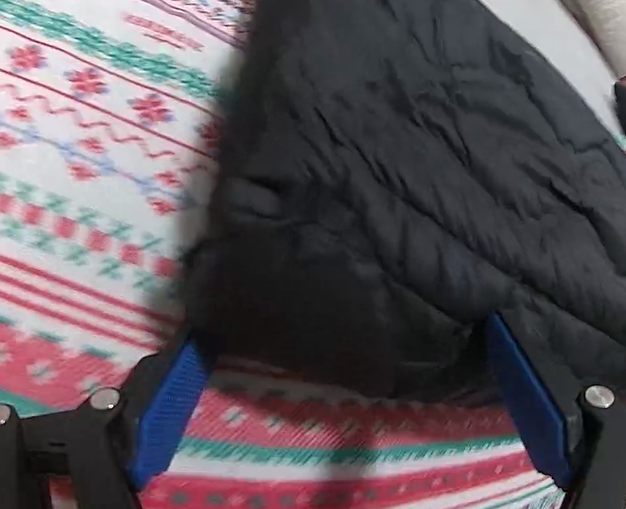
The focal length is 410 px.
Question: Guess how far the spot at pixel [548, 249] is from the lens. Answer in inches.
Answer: around 4.7 in

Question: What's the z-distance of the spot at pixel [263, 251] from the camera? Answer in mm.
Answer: around 95 mm

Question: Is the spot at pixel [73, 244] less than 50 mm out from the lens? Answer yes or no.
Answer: no

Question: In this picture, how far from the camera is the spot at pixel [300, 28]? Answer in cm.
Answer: around 12.5 cm

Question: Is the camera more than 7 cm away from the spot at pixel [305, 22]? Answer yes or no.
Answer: yes

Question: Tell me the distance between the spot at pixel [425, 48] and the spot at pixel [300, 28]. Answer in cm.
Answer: around 5.5 cm

